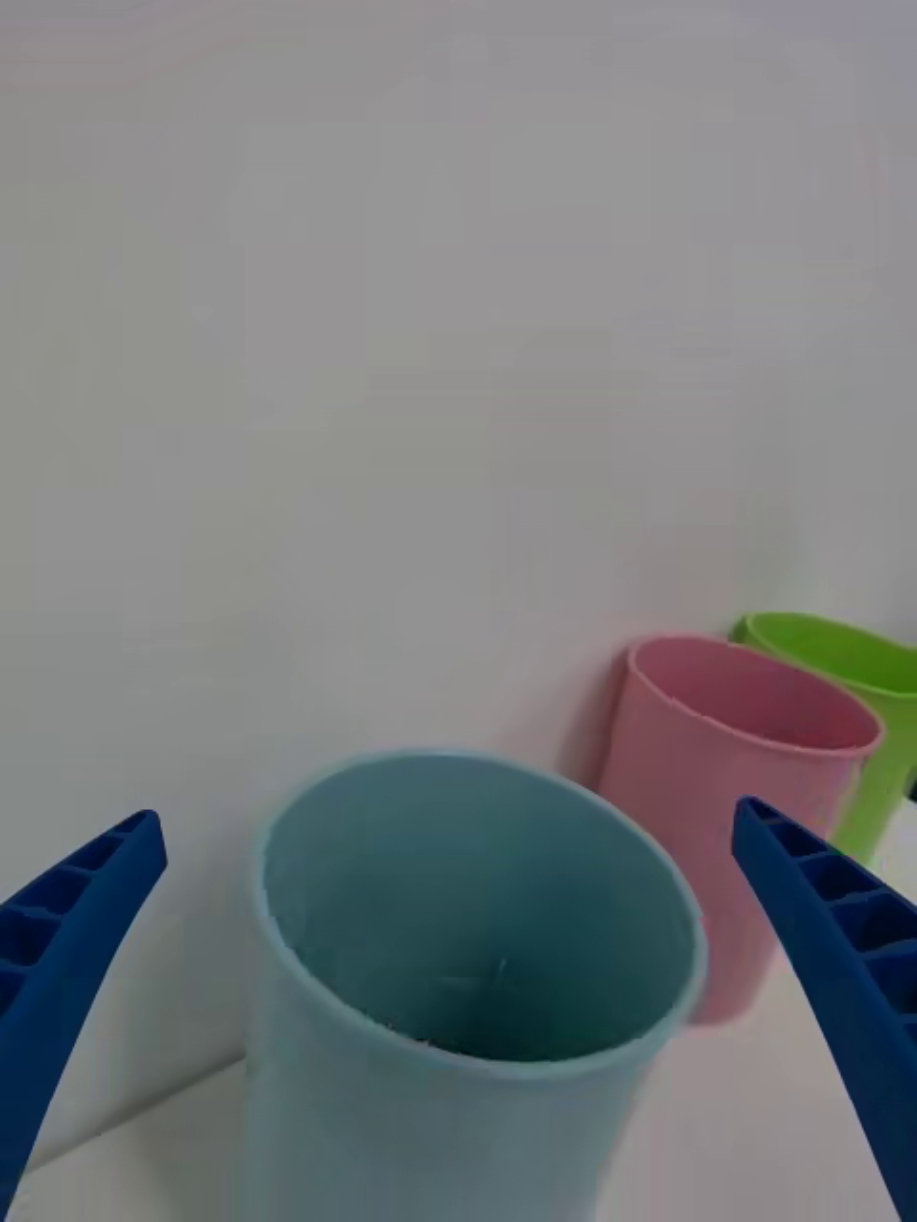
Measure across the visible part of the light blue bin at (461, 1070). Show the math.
True size ≈ 13.7 cm
Opposite edges: (262, 984), (694, 998)
Size in pixels = √((694 − 262)² + (998 − 984)²) = 432 px
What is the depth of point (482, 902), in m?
0.37
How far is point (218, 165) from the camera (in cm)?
26.4
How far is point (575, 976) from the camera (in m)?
0.35
